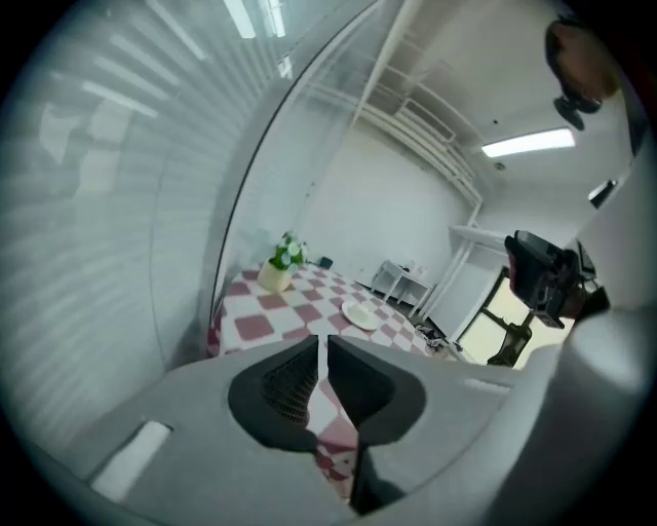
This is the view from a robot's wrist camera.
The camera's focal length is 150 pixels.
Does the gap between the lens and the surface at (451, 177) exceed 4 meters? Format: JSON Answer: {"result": false}
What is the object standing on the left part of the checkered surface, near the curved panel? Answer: It is a cream pot holding a green plant with pale flowers.
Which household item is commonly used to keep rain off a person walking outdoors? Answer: An umbrella
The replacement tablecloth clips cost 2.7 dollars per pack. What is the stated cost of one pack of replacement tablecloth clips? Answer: One pack of replacement tablecloth clips costs 2.7 dollars.
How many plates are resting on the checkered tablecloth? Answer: One plate
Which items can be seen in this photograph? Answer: Gripper jaws, checkered tablecloth, potted plant, plate, small white table, ceiling light
